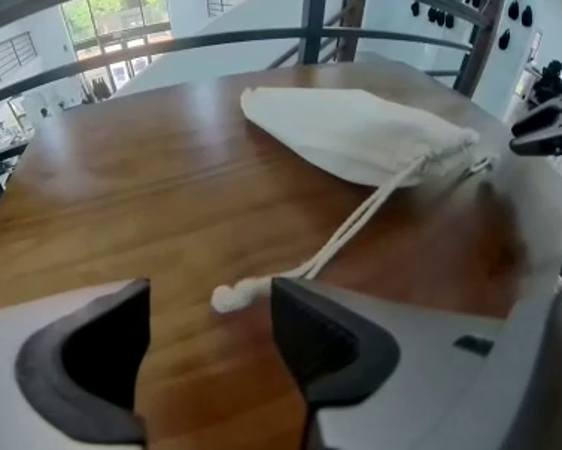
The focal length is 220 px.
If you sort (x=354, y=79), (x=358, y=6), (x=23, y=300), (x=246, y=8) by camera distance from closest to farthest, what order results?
1. (x=23, y=300)
2. (x=354, y=79)
3. (x=246, y=8)
4. (x=358, y=6)

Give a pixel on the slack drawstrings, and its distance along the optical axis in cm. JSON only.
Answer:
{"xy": [357, 215], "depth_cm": 22.1}

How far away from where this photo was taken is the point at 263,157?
254mm

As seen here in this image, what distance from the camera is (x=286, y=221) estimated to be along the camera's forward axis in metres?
0.21

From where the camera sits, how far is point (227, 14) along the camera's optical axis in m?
1.35

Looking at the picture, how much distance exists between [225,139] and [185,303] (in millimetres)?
200

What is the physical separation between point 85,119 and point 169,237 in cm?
30.6

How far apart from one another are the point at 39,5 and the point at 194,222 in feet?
1.92

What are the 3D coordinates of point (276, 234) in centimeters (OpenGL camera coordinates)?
(-0.4, -0.8, -20.1)

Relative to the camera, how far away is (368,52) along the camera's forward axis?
3430mm

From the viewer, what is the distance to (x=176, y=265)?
0.555ft

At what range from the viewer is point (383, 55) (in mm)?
3390

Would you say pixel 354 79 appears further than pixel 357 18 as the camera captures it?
No

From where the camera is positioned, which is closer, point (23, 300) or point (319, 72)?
point (23, 300)

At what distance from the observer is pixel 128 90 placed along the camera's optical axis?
1.38m

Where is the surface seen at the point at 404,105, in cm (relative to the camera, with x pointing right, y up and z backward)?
(25.2, 21.3, -39.4)

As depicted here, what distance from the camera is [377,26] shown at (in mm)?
3001

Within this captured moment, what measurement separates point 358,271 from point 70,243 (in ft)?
0.85
